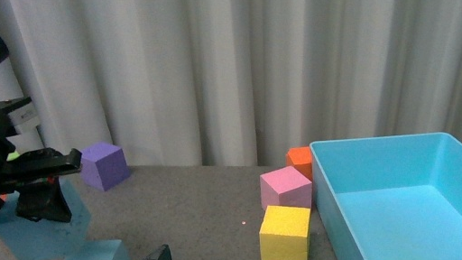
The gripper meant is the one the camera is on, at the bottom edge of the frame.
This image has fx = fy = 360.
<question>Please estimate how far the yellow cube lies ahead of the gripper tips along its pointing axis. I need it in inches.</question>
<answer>10.4</answer>
